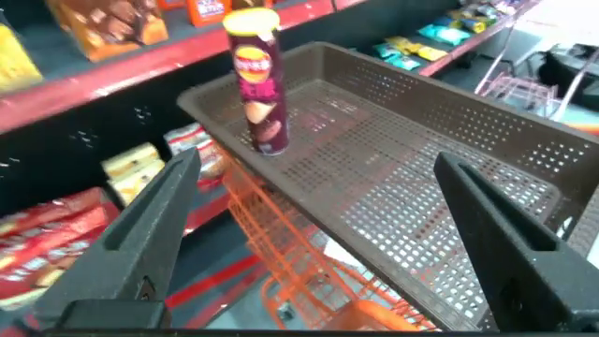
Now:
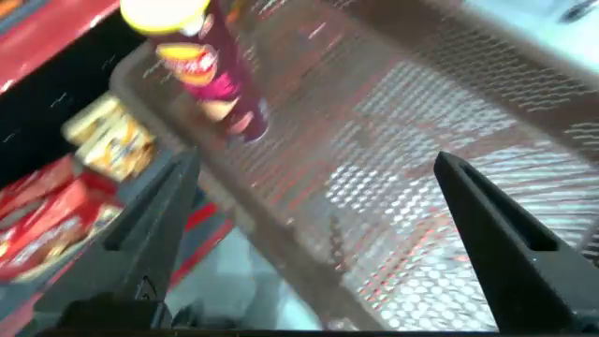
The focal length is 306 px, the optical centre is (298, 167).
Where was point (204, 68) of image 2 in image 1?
[263, 68]
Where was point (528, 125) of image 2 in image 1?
[495, 155]
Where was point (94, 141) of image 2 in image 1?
[127, 175]
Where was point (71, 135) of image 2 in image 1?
[109, 169]
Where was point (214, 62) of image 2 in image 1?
[269, 68]
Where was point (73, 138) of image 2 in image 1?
[110, 171]
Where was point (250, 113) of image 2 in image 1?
[280, 123]
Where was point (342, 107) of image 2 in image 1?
[349, 139]
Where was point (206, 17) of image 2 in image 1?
[273, 36]
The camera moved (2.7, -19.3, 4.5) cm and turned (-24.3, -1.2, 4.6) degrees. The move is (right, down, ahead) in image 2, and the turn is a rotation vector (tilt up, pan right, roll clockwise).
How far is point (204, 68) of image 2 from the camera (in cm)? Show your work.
Match in image 1: (263, 68)
Lens distortion: small
With the camera's turn undone = (263, 68) rotated by (24.3, 1.2, -4.6) degrees = (244, -106)
Shift in y = -106 − 68 = -174 px
Pixels from centre = -106 − 167 = -273 px
Depth = (focal length × move down − pixels from centre × move ahead) / shift = (306 × (-19.3) − (-273) × 4.5) / (-174) = (-5905.8 − (-1228.5)) / (-174) = -4677.3 / (-174) = 26.9 cm
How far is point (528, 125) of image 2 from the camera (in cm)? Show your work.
Match in image 1: (495, 155)
Lens distortion: small
With the camera's turn undone = (495, 155) rotated by (24.3, 1.2, -4.6) degrees = (523, -7)
Shift in y = -7 − 125 = -132 px
Pixels from centre = -7 − 167 = -174 px
Depth = (focal length × move down − pixels from centre × move ahead) / shift = (306 × (-19.3) − (-174) × 4.5) / (-132) = (-5905.8 − (-783)) / (-132) = -5122.8 / (-132) = 38.8 cm
